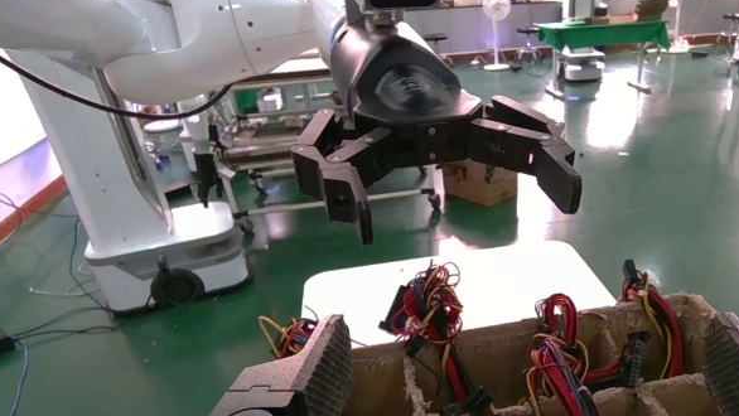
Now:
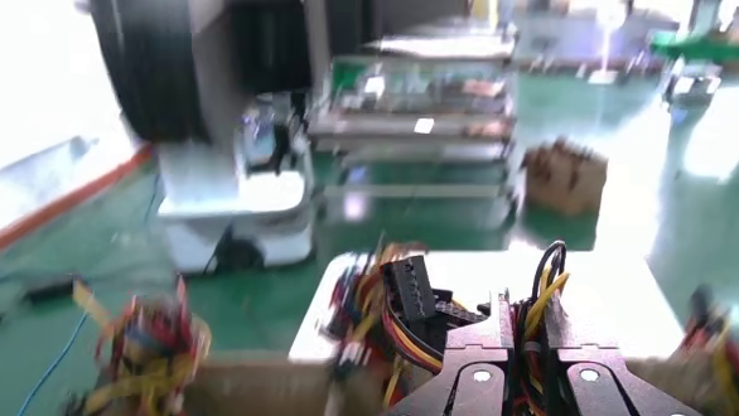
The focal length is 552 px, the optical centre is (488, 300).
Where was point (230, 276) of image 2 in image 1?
[170, 310]
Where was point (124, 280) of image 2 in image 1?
[56, 330]
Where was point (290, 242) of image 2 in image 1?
[227, 268]
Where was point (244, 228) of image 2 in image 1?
[177, 261]
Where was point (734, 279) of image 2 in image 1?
[644, 243]
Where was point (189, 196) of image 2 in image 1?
[115, 235]
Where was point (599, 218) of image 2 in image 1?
[517, 203]
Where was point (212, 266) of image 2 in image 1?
[152, 303]
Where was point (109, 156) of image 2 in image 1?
[0, 205]
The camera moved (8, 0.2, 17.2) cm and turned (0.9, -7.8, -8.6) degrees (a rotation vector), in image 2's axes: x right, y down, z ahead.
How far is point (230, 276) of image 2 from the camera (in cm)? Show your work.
In image 1: (170, 310)
Lens distortion: small
With the camera's turn undone = (170, 310) rotated by (-0.9, 7.8, 8.6) degrees = (264, 279)
Parallax in x = 264 - 230 = 34 px
Pixels from centre = 264 - 488 = -224 px
Depth = (focal length · move right - pixels from centre · move ahead) / parallax = (552 · 8 - (-224) · 17.2) / 34 = (4416 - (-3852.8)) / 34 = 8268.8 / 34 = 243.2 cm
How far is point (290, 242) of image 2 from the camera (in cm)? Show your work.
In image 1: (227, 268)
Lens distortion: small
With the camera's turn undone = (227, 268) rotated by (-0.9, 7.8, 8.6) degrees = (320, 247)
Parallax in x = 320 - 290 = 30 px
Pixels from centre = 320 - 488 = -168 px
Depth = (focal length · move right - pixels from centre · move ahead) / parallax = (552 · 8 - (-168) · 17.2) / 30 = (4416 - (-2889.6)) / 30 = 7305.6 / 30 = 243.5 cm
